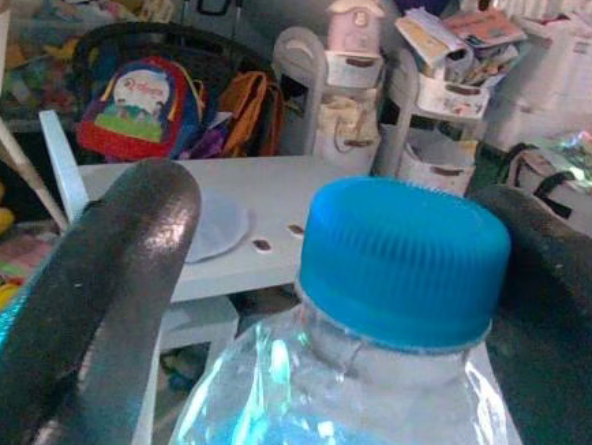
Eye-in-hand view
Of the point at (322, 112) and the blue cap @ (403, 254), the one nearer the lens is the blue cap @ (403, 254).
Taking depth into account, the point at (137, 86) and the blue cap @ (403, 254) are 1.249 meters apart.
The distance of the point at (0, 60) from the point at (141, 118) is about 0.309 meters.
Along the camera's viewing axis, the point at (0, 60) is 1.114 meters out.
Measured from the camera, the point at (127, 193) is 0.078 meters away.
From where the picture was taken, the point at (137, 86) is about 1.228 meters away.
